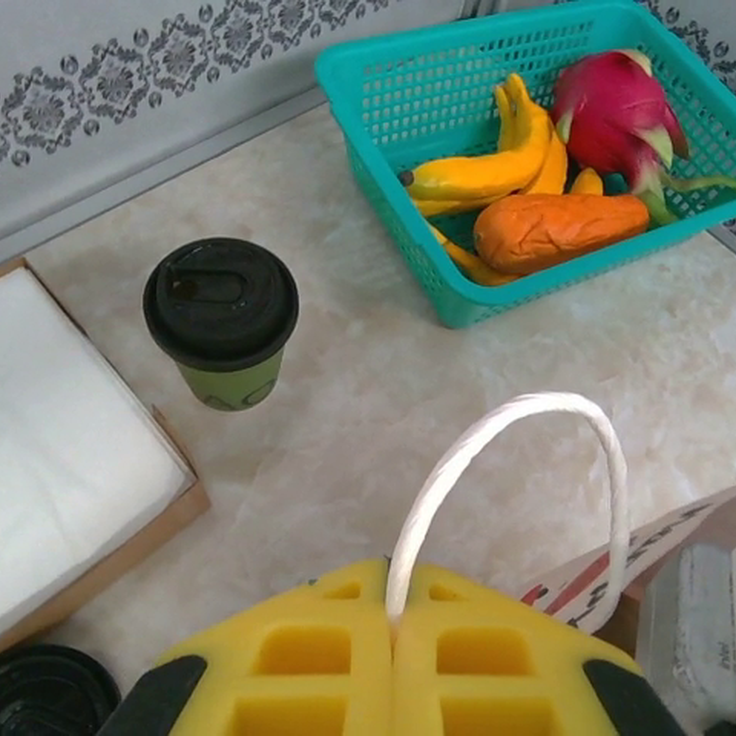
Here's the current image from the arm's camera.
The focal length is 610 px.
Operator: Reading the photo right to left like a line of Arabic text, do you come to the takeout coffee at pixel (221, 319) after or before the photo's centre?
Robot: after
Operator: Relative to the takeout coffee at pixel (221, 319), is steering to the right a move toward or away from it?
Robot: away from
